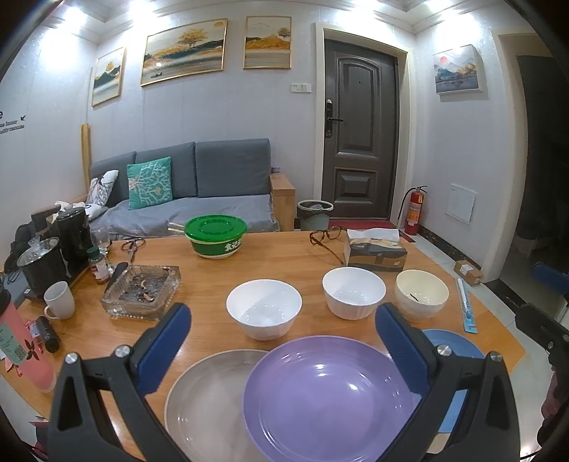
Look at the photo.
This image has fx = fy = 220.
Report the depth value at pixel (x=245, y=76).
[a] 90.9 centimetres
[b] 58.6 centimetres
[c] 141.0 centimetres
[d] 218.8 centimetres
c
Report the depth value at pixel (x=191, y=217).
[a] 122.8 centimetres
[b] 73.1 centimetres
a
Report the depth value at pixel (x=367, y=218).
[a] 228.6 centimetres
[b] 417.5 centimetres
a
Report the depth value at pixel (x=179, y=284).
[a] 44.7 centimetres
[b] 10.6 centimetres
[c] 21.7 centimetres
a
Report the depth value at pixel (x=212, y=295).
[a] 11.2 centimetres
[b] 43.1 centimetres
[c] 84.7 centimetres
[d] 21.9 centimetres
b
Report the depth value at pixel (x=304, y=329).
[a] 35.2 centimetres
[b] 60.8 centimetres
a
